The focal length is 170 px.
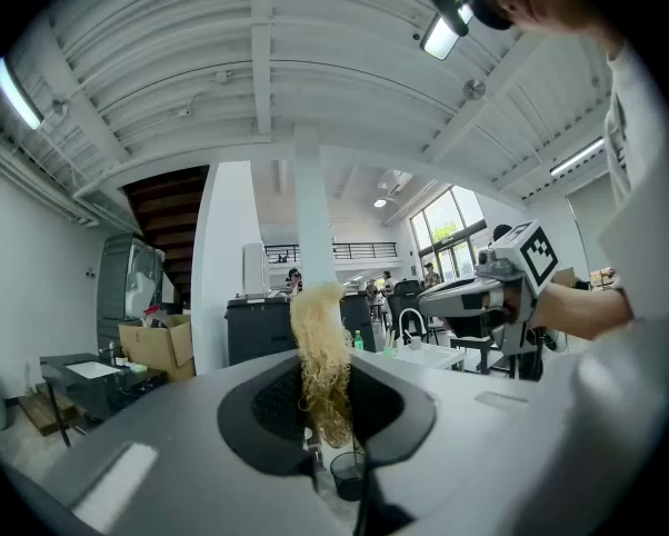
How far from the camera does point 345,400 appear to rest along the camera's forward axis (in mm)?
85

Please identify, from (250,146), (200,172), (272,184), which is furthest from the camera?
(272,184)

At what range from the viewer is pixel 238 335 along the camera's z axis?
1.113 metres

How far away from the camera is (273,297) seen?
3.946 ft

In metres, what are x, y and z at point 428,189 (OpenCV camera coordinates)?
(3.355, -2.769, 5.245)

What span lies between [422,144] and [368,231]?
5.144 m

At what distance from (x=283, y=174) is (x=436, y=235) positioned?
19.418ft

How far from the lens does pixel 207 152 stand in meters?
1.137

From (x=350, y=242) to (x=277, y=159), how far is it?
5.381 metres

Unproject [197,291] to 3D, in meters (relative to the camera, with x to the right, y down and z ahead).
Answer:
(-1.031, 0.183, 1.031)

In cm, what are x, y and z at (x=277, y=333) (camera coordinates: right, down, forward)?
(-43.8, 50.5, 120.0)

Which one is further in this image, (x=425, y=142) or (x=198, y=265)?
(x=425, y=142)

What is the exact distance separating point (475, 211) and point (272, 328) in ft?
20.127

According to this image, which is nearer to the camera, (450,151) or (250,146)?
(250,146)

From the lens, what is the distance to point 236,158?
1.310 m

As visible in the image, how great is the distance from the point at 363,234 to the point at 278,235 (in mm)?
3395

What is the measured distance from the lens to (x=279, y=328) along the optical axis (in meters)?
1.214

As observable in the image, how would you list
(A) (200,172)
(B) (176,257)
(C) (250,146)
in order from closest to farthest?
1. (C) (250,146)
2. (A) (200,172)
3. (B) (176,257)

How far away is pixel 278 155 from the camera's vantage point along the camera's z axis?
1.394 m

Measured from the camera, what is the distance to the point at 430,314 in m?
0.197

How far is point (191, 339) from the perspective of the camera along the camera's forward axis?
0.941 m

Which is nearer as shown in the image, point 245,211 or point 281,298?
point 281,298

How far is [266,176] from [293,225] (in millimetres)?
2103
